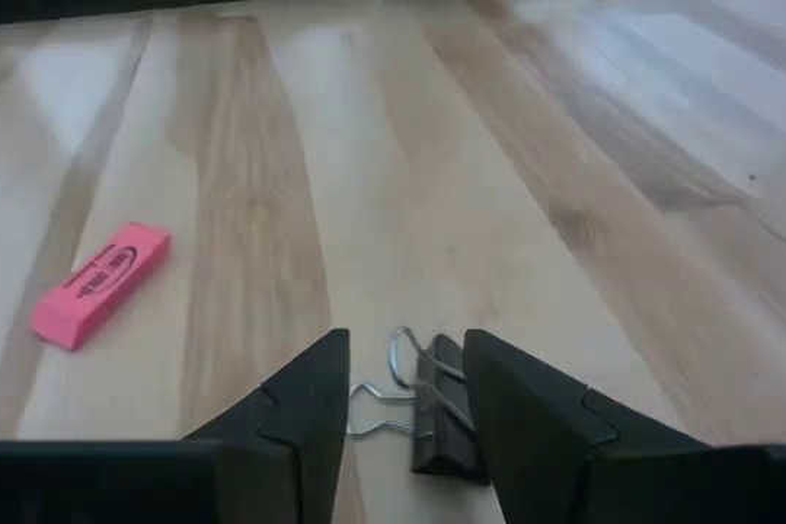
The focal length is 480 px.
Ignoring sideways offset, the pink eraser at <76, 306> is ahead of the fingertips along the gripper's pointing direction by 3.9 cm.
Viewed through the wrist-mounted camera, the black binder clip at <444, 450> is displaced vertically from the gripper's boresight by 2.3 cm down.
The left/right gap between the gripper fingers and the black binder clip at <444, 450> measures 0.8 cm to the right.
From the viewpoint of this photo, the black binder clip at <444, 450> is 10.9 cm away.
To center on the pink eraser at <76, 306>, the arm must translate left.
